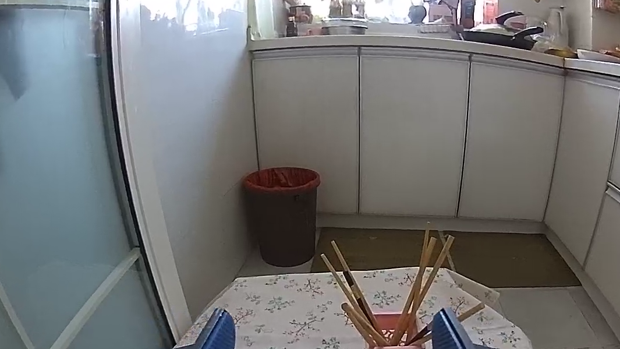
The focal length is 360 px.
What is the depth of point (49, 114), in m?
0.29
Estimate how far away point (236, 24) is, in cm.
104.4
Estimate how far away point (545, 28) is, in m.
1.32
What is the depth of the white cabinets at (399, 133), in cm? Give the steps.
Physical span ≈ 39.2 cm
Endpoints: (360, 132), (464, 137)
Span in pixels = √((464 − 360)² + (137 − 132)²) = 104 px
Distance = focal length × physical span / span in pixels = 360 × 39.2 / 104 = 135.7 cm
